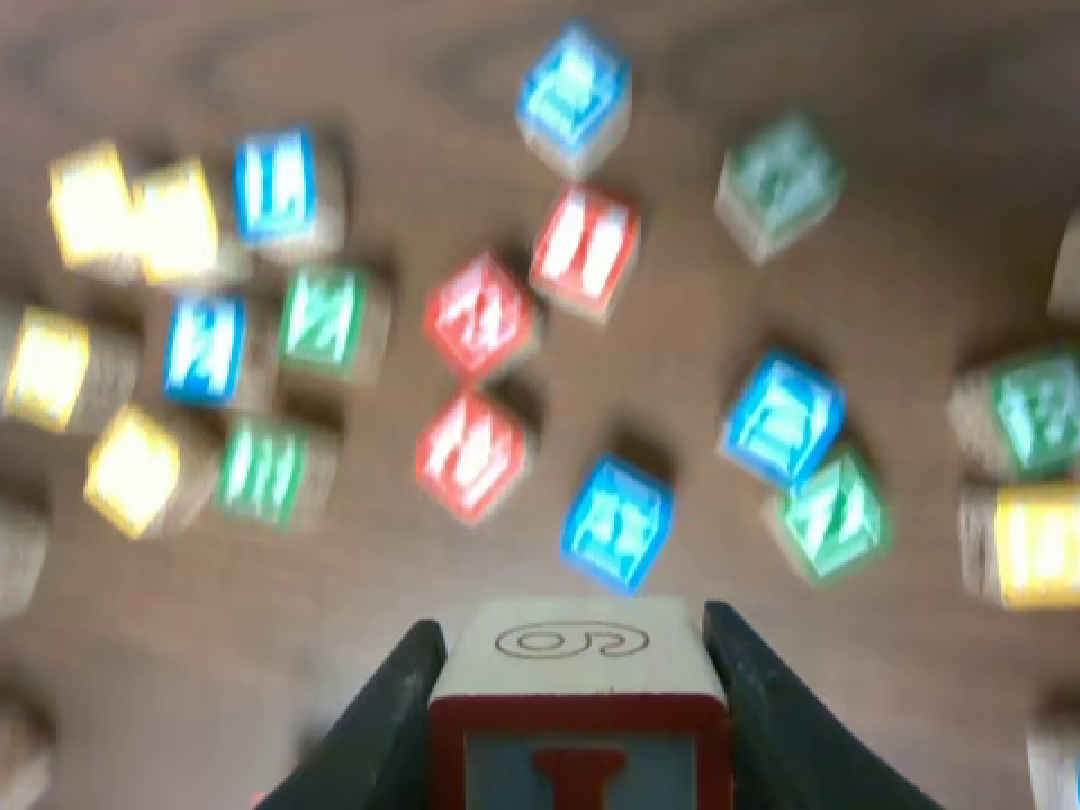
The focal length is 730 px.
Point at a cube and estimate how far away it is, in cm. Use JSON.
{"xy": [577, 698], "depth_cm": 6.9}
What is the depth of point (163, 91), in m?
0.312
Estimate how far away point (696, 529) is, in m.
0.273
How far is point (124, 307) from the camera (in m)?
0.308
